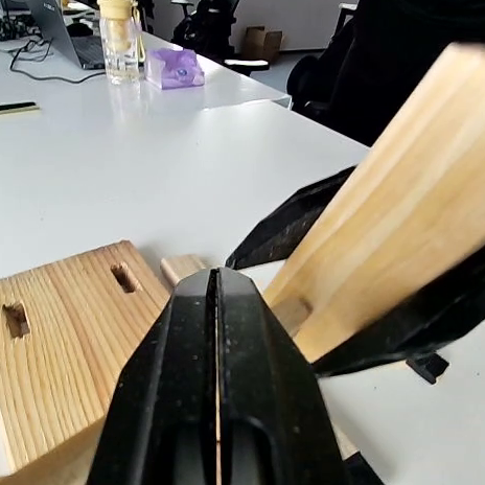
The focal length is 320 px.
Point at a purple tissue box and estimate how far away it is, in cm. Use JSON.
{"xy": [169, 68], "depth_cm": 71.7}
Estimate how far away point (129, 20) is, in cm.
66.8
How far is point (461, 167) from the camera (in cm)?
7.8
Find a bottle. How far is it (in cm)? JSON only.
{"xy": [120, 29], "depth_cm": 67.3}
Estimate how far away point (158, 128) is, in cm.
57.2
